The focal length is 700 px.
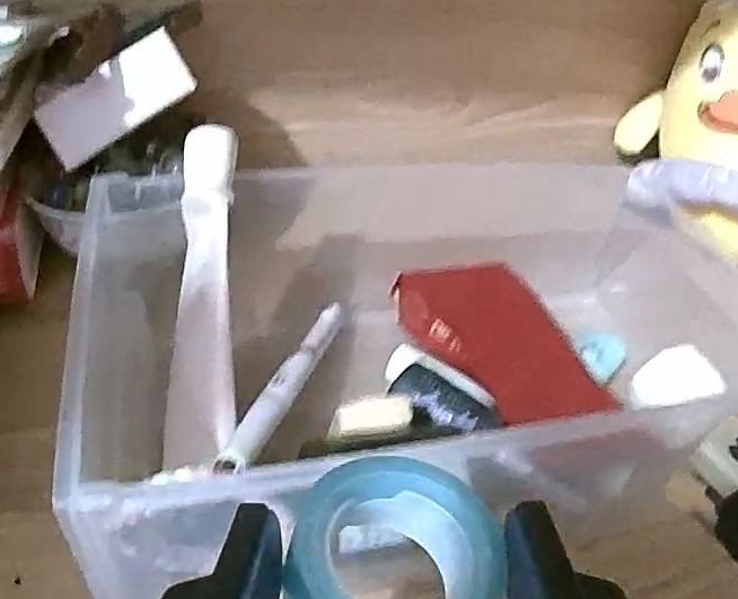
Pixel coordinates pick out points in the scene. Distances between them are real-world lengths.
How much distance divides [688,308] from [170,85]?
26.0cm

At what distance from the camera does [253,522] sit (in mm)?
111

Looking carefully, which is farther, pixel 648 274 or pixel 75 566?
pixel 648 274

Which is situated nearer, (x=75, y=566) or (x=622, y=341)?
(x=75, y=566)

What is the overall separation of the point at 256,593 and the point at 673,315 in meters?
0.269

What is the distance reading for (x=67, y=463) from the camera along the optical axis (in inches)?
6.04

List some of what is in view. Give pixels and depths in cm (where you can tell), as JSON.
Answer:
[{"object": "clear plastic bin", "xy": [123, 432]}, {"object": "blue tape roll", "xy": [392, 579], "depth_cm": 21.5}, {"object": "white pen", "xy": [279, 393], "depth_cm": 24.4}, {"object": "long white tube", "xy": [202, 297], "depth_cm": 24.6}]

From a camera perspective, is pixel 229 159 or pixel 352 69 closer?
pixel 229 159

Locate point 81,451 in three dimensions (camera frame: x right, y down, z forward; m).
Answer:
(-0.072, 0.037, 0.159)

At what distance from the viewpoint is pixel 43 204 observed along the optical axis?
0.981 ft

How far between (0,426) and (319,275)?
159 mm

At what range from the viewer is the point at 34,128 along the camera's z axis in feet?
1.003

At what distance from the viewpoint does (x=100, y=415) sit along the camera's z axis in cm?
19.3

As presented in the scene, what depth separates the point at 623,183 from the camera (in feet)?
1.100

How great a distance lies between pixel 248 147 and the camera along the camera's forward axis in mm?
409

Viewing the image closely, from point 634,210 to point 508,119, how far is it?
0.147 metres

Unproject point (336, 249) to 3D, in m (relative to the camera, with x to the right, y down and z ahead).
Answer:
(-0.015, -0.023, 0.316)

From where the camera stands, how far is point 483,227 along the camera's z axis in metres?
0.331
